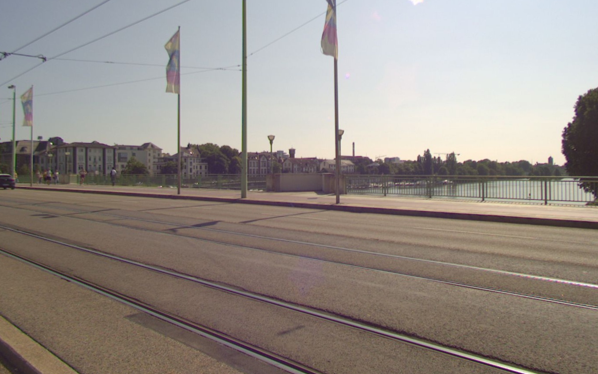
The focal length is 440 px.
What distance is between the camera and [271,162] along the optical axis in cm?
2764

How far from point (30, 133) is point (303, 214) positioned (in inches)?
1556

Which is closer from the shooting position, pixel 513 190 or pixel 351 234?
pixel 351 234

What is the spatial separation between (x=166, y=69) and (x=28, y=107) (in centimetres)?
2655

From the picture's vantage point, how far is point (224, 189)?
30822 mm

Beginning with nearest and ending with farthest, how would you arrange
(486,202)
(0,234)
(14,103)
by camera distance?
(0,234) < (486,202) < (14,103)

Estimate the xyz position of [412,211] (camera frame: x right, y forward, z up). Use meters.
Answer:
(3.99, 15.47, -0.83)

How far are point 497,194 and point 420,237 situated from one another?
10.6 metres

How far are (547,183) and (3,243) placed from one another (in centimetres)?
1782

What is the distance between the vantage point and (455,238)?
9.53 meters

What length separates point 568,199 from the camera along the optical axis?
16800 millimetres

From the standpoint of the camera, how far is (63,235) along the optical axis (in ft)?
31.7

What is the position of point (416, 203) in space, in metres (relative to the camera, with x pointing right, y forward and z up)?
(4.87, 18.14, -0.64)

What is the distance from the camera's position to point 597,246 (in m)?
8.55

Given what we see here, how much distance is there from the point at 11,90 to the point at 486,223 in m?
52.8

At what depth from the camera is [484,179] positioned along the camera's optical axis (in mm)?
18899

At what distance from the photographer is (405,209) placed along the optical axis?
52.1 feet

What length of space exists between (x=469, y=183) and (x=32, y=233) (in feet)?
54.1

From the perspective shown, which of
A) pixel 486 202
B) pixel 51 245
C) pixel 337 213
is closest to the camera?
pixel 51 245

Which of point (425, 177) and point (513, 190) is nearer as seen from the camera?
point (513, 190)

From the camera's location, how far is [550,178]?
1715cm

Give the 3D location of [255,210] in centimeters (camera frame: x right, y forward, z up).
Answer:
(-168, 1739, -89)

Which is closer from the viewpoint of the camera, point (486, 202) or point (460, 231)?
point (460, 231)
